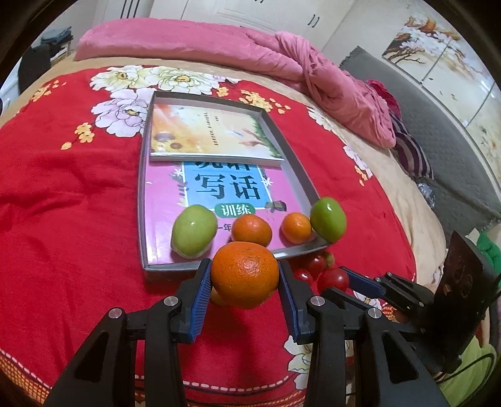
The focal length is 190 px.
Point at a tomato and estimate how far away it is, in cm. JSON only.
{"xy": [333, 277], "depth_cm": 15.6}
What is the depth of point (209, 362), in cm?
13.3
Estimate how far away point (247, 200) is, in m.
0.243
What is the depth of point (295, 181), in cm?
29.7
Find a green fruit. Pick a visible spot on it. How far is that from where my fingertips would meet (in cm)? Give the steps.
Where the fingertips would meet: at (246, 264), depth ≈ 13.1 cm
Green fruit: at (195, 228), depth ≈ 15.5 cm
Ahead = object depth - fingertip depth = 15.5 - 13.1 = 2.4 cm
Right of the fingertips ≈ -4.1 cm
Down from the fingertips ≈ -2.4 cm
Straight-line distance = √(ahead² + right² + down²) = √(2.4² + (-4.1)² + (-2.4)²) = 5.3 cm
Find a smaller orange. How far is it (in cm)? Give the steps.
Pixel: (296, 226)
Edge pixels: (289, 213), (303, 242)
Size in pixels = √((303 - 289)² + (242 - 213)²) = 32 px
Real size ≈ 3.9 cm
Depth = focal length · real size / size in pixels = 190 · 3.9 / 32 = 23.2 cm
